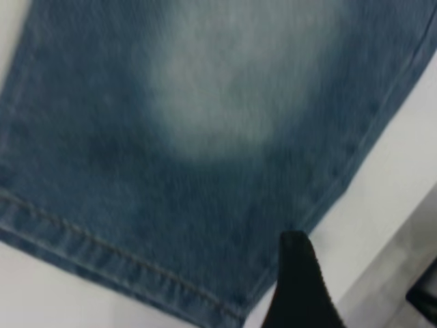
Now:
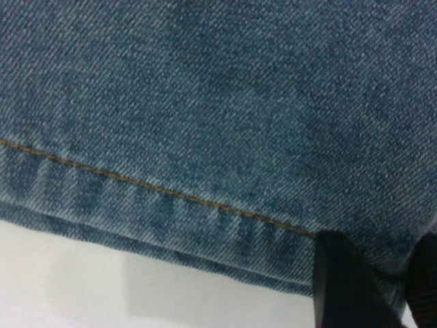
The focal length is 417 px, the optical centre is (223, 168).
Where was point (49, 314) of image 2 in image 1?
[69, 313]
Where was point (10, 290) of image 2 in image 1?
[52, 295]
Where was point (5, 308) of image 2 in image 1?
[44, 307]
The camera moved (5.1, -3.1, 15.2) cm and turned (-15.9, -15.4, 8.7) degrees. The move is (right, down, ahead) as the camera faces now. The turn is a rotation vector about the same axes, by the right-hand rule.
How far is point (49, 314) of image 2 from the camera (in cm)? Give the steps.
In image 1: (69, 313)
Lens distortion: small
With the camera's turn undone = (69, 313) rotated by (15.9, 15.4, -8.7) degrees = (205, 199)
Disparity in x = 205 - 49 = 156 px
Pixels from centre = 205 - 223 = -18 px
Depth = (focal length × move right - pixels from centre × move ahead) / disparity = (417 × 5.1 - (-18) × 15.2) / 156 = (2126.7 - (-273.6)) / 156 = 2400.3 / 156 = 15.4 cm
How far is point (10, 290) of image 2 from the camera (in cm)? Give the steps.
In image 1: (52, 295)
Lens distortion: small
With the camera's turn undone = (52, 295) rotated by (15.9, 15.4, -8.7) degrees = (188, 185)
Disparity in x = 188 - 10 = 178 px
Pixels from centre = 188 - 223 = -35 px
Depth = (focal length × move right - pixels from centre × move ahead) / disparity = (417 × 5.1 - (-35) × 15.2) / 178 = (2126.7 - (-532)) / 178 = 2658.7 / 178 = 14.9 cm
